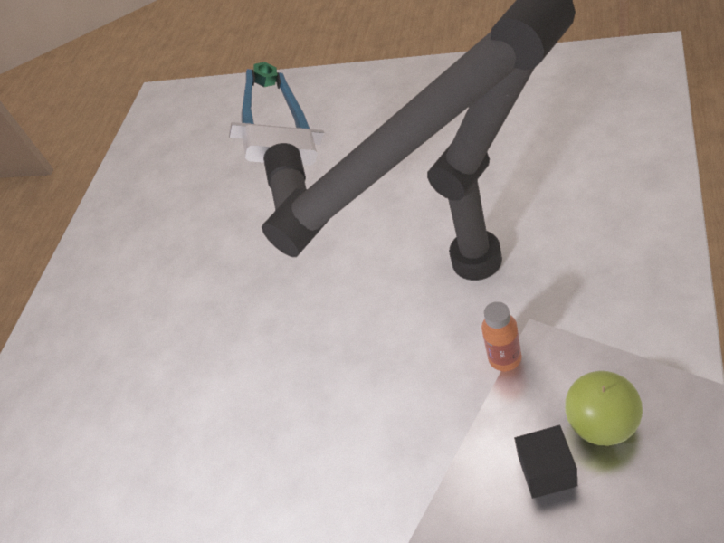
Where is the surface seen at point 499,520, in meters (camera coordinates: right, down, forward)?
(0.154, 0.280, 0.833)

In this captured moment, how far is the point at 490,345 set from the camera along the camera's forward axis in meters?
0.908

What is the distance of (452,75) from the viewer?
70.9 centimetres

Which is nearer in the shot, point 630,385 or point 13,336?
point 630,385

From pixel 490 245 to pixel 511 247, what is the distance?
0.161 ft

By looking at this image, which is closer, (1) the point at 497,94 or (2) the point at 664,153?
(1) the point at 497,94

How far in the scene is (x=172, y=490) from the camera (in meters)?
0.957

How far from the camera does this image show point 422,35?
284.1cm

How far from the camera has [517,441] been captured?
0.829 metres

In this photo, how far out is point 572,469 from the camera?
0.796 m

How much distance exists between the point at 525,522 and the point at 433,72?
832 mm

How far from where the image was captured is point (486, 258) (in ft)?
3.345

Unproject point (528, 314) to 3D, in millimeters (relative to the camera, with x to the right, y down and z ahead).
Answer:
(221, 57, 990)

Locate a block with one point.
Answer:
[547, 462]

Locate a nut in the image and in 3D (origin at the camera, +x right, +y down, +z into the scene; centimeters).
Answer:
(265, 74), at (-13.3, -27.1, 102.1)

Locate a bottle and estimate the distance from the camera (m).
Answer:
(500, 337), 0.888 m

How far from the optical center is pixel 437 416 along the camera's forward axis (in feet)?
3.052

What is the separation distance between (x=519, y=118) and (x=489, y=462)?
601 mm

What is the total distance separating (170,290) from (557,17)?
2.458ft

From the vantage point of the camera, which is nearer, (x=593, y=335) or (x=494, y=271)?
(x=593, y=335)
